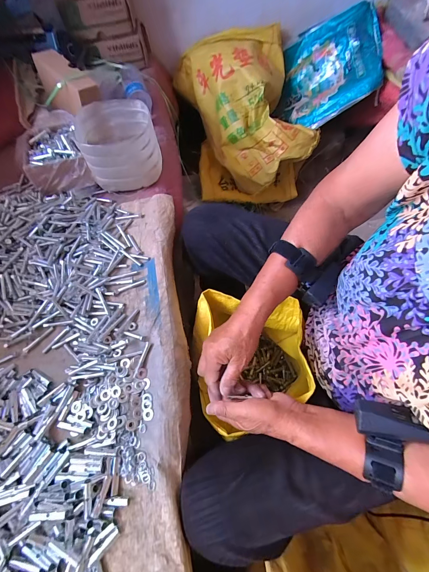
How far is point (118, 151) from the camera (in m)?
0.518
